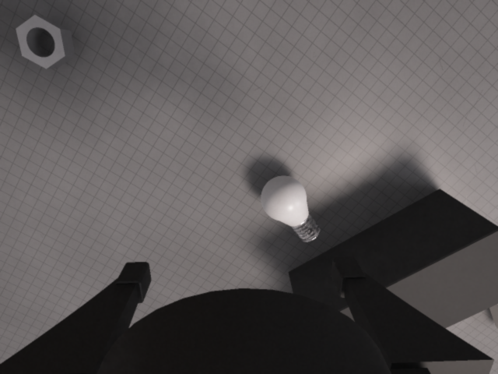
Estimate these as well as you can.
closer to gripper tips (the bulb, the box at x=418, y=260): The bulb.
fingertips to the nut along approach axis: 9.9 cm.
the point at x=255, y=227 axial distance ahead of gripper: 10.6 cm.
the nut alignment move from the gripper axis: Left 12.6 cm and up 9.5 cm.
